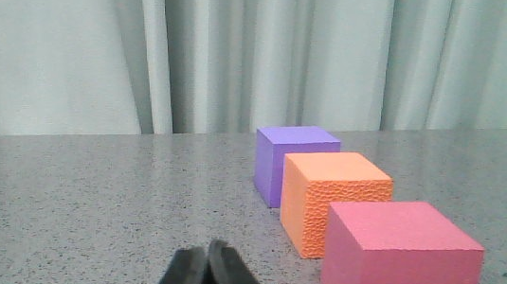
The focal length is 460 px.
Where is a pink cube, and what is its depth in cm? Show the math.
Pixel: (400, 268)
Edge pixels: (321, 275), (479, 275)
Size in pixels = 479 - 321 = 158 px
Actual size ≈ 8.5 cm
Distance = focal length · actual size / size in pixels = 460 · 8.5 / 158 = 24.7 cm
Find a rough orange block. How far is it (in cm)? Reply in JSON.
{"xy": [318, 178], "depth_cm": 31.5}
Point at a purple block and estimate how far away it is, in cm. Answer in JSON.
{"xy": [276, 140], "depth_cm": 40.8}
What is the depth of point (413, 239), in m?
0.23
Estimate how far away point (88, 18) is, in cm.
60.2
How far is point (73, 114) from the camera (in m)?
0.65
